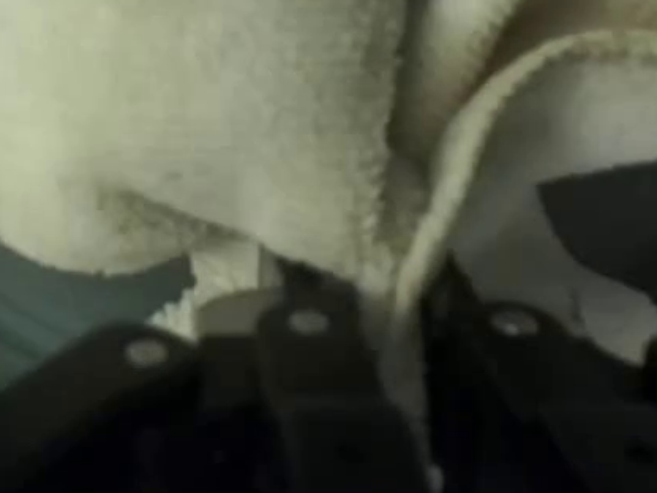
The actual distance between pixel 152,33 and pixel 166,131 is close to 1.3 cm.
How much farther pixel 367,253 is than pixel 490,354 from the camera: 2.3 cm.
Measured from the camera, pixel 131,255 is 17.4 cm away.
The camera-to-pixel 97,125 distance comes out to 15.4 cm.
